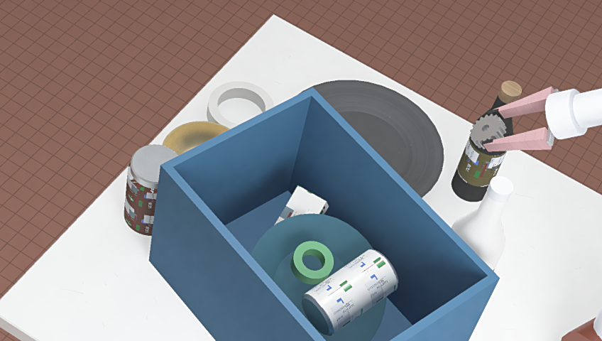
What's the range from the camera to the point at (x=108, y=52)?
3.30 metres
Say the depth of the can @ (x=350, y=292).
1.73 metres
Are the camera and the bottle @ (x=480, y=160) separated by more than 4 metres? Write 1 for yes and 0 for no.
0
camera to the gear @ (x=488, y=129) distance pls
1.83 metres
